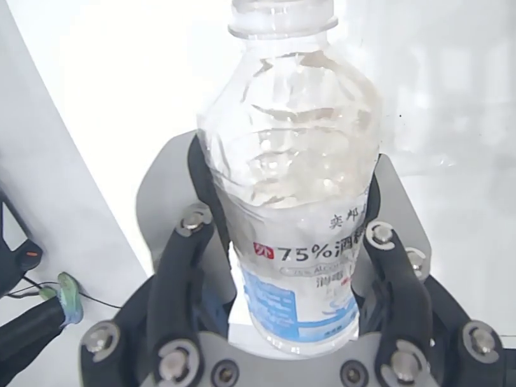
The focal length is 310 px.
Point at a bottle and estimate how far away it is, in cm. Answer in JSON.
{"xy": [291, 133], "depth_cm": 8.8}
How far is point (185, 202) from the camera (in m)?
0.098
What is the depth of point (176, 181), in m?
0.104
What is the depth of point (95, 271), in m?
1.494
